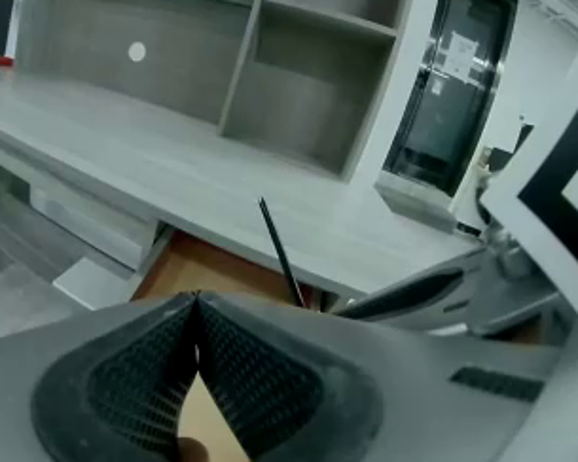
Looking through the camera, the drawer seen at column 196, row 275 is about thirty-five centimetres away.
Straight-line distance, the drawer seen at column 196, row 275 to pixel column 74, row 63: seventy centimetres.
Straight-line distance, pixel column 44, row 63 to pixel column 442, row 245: three hundred eight centimetres.
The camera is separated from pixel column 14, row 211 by fifty-eight centimetres.
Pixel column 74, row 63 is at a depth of fifty-three centimetres.
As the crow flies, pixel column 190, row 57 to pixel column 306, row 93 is twenty-eight centimetres.
